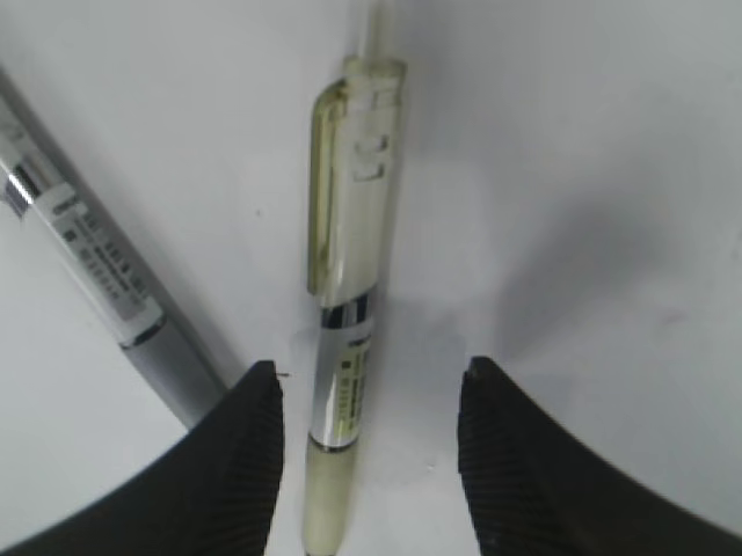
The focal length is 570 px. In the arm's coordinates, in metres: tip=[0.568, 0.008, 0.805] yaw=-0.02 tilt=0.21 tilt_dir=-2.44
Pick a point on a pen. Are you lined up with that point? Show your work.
Pen: pixel (42, 199)
Going straight down, the gripper lands at: (368, 372)
Offset right in the picture ≈ -0.064 m
Offset up in the picture ≈ 0.036 m
Picture right, in the arm's axes = (cos(yaw), sin(yaw)) = (cos(-0.02), sin(-0.02)) = (1.000, -0.020)
Picture up, in the arm's axes = (-sin(yaw), cos(yaw)) = (0.020, 1.000)
Move = offset right * picture right + offset up * picture up = -0.064 * (1.000, -0.020) + 0.036 * (0.020, 1.000) = (-0.063, 0.037) m
New position = tip + move = (0.568, 0.008) + (-0.063, 0.037) = (0.505, 0.045) m
Distance to move = sqrt((-0.063)^2 + 0.037^2) = 0.073 m
Lined up (within 0.02 m)? 0.073 >= 0.02, so no
